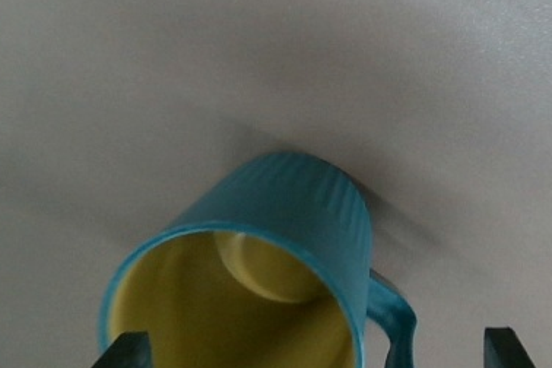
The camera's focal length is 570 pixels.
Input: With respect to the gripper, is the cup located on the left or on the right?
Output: left
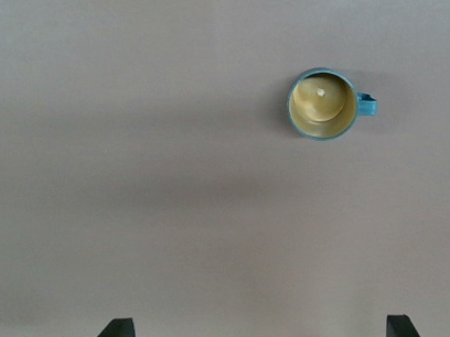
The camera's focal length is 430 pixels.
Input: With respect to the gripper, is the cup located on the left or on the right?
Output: right
